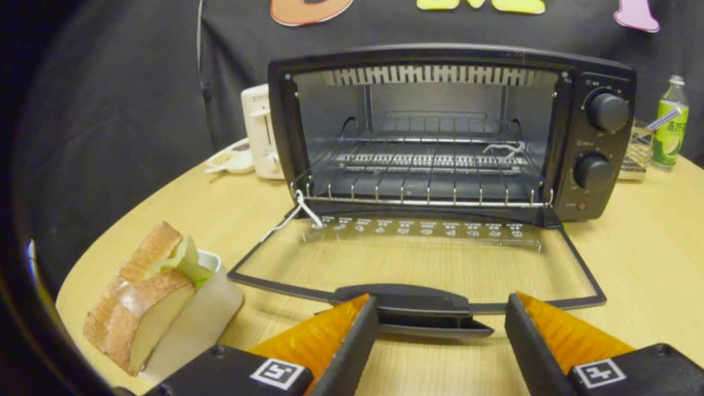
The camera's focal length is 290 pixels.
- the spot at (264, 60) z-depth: 745mm
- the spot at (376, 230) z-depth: 304mm
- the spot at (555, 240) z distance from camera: 228mm
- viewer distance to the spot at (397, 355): 169mm
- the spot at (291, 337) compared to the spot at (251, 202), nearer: The spot at (291, 337)
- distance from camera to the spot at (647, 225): 197mm
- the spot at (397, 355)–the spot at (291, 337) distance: 97mm
